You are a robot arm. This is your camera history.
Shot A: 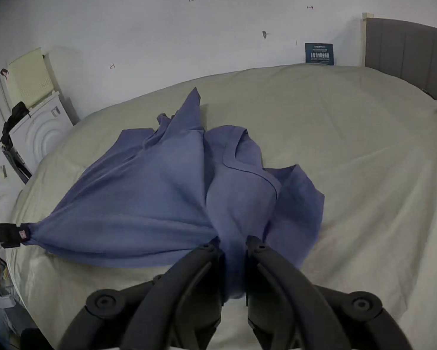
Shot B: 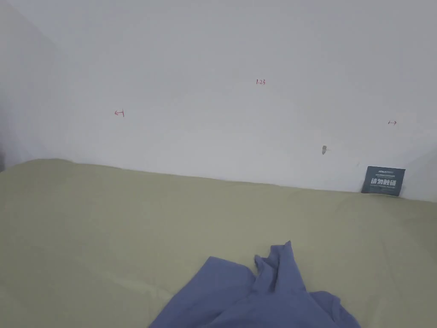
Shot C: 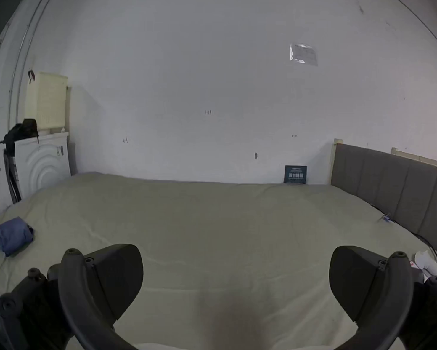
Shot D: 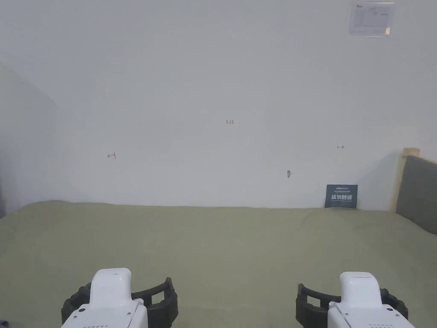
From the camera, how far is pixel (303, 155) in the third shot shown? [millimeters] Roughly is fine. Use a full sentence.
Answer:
The distance from the camera to pixel (303, 155) in the third shot shown is 1110 mm.
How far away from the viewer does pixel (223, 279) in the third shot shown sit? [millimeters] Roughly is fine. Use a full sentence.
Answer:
Pixel (223, 279) in the third shot shown is at a depth of 368 mm.
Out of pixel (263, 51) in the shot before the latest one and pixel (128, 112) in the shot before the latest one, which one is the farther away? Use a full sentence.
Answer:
Between pixel (263, 51) in the shot before the latest one and pixel (128, 112) in the shot before the latest one, the more distant from the lens is pixel (128, 112) in the shot before the latest one.
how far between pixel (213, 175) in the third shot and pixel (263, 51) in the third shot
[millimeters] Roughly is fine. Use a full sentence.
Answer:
distance from pixel (213, 175) in the third shot to pixel (263, 51) in the third shot is roughly 952 mm
